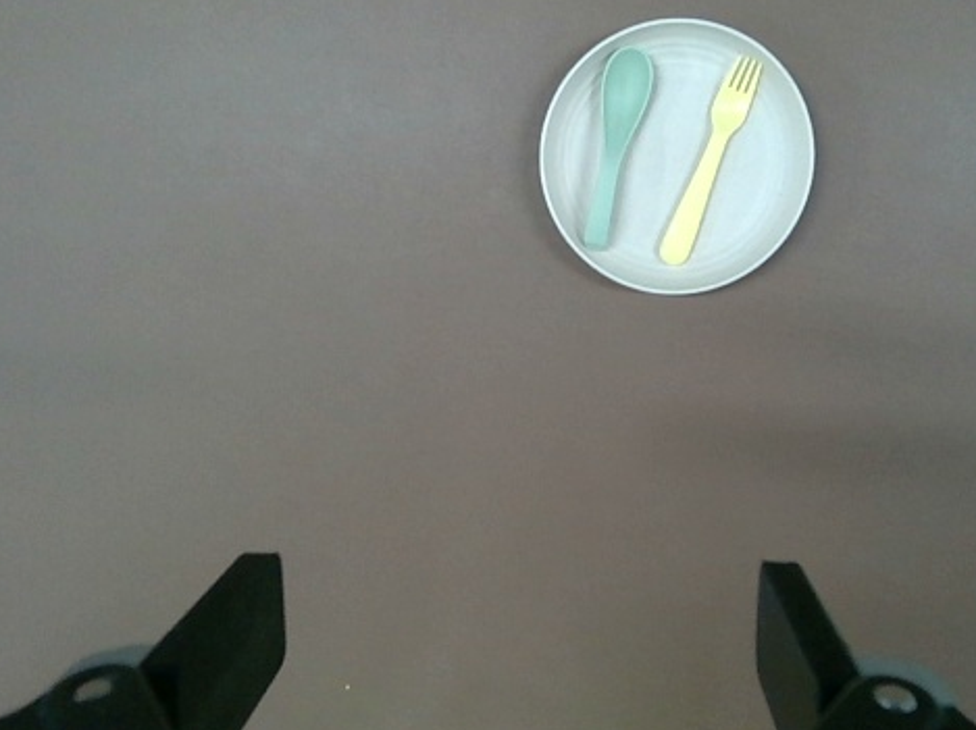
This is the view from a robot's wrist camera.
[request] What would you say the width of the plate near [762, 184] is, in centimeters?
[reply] roughly 20.2 cm
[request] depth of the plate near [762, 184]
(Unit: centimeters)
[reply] roughly 60.6 cm
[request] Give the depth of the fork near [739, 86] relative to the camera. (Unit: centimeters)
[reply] roughly 59.4 cm
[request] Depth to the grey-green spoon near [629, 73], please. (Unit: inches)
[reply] roughly 23.3 in
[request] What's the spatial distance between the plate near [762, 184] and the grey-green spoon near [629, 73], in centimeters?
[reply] roughly 12.9 cm
